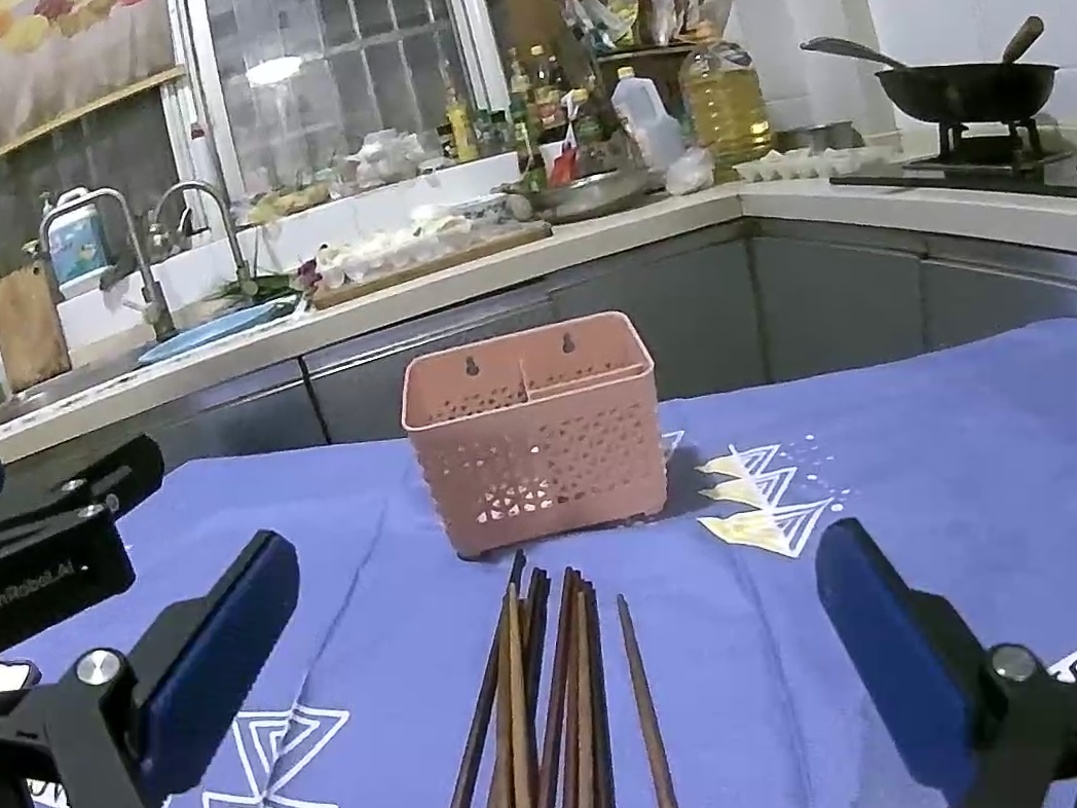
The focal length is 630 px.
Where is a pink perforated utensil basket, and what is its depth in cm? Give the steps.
Position in the image: (540, 442)
Endpoints: (419, 463), (658, 407)
Size in pixels = sqrt((658 - 419)^2 + (463 - 407)^2) = 245 px
Actual size: about 15.6 cm
Distance from the camera = focal length * actual size / size in pixels = 630 * 15.6 / 245 = 40.1 cm
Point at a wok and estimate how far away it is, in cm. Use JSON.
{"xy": [962, 87], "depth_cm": 67.9}
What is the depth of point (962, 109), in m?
0.706
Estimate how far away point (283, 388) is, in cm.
84.6
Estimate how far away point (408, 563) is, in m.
0.425
